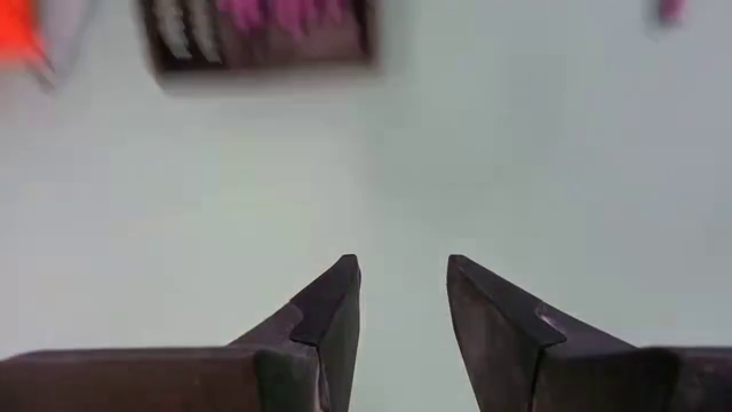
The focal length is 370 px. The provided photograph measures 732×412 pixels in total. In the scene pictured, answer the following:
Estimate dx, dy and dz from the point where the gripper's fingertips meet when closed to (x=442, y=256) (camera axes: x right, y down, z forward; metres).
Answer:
(0.040, 0.013, 0.145)

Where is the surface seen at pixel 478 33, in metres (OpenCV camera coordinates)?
(0.065, -0.104, 0.217)

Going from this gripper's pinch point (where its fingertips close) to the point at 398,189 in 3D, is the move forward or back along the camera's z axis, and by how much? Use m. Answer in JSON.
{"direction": "forward", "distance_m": 0.135}

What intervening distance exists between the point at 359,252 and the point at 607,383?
0.218 meters

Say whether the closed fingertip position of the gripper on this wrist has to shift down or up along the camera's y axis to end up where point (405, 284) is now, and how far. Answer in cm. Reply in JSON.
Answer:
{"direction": "down", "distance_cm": 3.4}

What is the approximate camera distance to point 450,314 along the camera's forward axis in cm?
26.6

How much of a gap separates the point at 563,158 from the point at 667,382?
22.3 cm

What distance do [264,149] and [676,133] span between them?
0.257 m

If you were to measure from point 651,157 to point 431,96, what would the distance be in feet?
0.465

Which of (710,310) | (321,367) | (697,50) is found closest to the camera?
(321,367)

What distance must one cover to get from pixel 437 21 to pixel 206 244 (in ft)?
0.698

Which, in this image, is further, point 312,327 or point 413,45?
point 413,45

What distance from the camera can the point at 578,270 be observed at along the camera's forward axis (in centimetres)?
25.0

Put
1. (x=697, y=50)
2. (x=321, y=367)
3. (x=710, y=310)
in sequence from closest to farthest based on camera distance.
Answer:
(x=321, y=367)
(x=697, y=50)
(x=710, y=310)

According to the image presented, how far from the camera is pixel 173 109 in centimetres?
24.1

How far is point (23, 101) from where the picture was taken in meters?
0.246

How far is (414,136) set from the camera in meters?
0.235

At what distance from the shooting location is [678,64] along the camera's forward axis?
21.3cm

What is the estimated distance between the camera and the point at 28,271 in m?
0.281

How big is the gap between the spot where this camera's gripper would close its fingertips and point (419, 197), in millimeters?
140

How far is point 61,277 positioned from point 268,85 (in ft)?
0.726

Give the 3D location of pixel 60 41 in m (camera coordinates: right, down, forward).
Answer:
(-0.197, -0.107, 0.234)

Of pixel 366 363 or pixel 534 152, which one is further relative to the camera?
pixel 366 363

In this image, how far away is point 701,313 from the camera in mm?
252

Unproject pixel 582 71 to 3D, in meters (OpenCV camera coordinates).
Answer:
(0.127, -0.082, 0.218)

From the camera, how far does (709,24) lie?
0.679 feet
